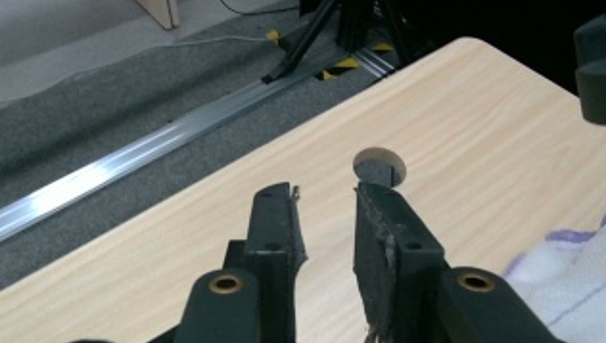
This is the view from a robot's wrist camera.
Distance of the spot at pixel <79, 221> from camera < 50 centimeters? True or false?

False.

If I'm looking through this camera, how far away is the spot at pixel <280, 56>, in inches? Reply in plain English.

The z-distance from the camera to the spot at pixel <280, 56> is 57.6 inches.

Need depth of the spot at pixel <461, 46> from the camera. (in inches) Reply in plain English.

The spot at pixel <461, 46> sits 19.9 inches from the camera.

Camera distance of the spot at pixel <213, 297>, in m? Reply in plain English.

The spot at pixel <213, 297> appears at a camera distance of 0.066 meters.

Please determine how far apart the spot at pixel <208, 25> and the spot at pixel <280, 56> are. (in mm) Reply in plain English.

distance from the spot at pixel <208, 25> to the spot at pixel <280, 56> is roughly 319 millimeters

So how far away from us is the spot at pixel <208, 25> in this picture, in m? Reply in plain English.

The range from the camera to the spot at pixel <208, 25> is 1.547 meters.

